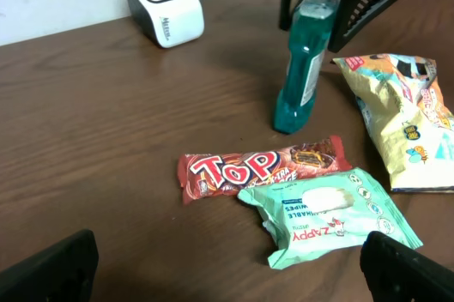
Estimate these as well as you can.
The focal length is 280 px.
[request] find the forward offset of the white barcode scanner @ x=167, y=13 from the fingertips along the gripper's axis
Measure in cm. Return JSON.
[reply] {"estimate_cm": 38.7}
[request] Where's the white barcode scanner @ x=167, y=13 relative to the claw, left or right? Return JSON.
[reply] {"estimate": "left"}
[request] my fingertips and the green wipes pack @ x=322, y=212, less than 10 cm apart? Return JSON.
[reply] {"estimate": false}
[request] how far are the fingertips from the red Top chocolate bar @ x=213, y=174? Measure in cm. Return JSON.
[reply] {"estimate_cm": 16.1}
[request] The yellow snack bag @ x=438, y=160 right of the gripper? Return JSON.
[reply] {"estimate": true}
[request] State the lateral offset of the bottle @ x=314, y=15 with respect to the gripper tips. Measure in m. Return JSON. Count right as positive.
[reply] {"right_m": 0.073}
